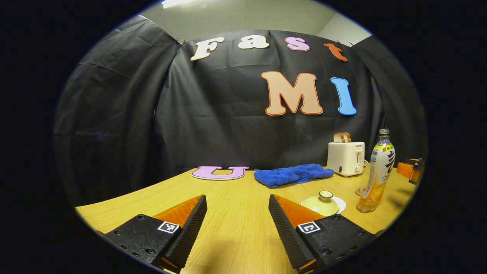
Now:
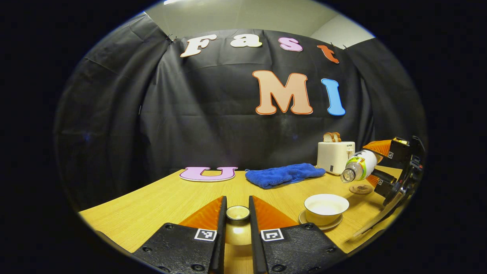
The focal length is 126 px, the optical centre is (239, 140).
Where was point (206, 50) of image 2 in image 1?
[215, 52]
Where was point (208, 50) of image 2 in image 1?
[217, 53]
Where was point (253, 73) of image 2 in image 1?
[262, 74]
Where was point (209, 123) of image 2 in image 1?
[221, 124]
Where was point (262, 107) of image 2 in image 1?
[271, 108]
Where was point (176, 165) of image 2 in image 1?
[189, 164]
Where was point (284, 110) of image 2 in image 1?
[293, 110]
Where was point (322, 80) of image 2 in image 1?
[332, 79]
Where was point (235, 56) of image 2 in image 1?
[243, 58]
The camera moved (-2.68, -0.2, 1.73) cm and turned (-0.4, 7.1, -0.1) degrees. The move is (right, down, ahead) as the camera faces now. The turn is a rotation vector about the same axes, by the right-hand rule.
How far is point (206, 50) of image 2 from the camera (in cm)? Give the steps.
Same point in image 1: (215, 52)
Lens distortion: too large to triangulate
Estimated depth: about 73.7 cm
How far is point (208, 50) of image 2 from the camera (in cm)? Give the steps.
Same point in image 1: (217, 53)
Lens distortion: too large to triangulate
Estimated depth: about 73.7 cm
